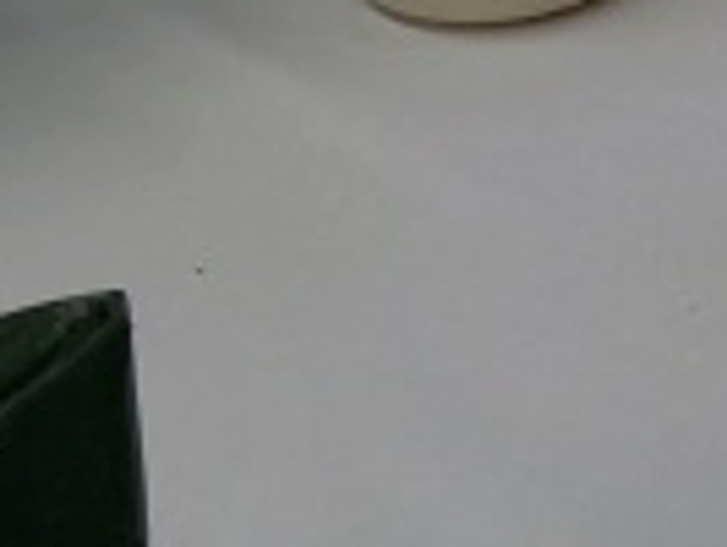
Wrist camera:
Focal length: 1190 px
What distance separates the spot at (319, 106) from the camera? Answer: About 13.0 inches.
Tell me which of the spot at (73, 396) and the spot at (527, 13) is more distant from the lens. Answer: The spot at (527, 13).
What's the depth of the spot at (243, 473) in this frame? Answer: About 9.2 inches.
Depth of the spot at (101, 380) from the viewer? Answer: About 3.3 inches.
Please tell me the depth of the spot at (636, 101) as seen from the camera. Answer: About 11.8 inches.
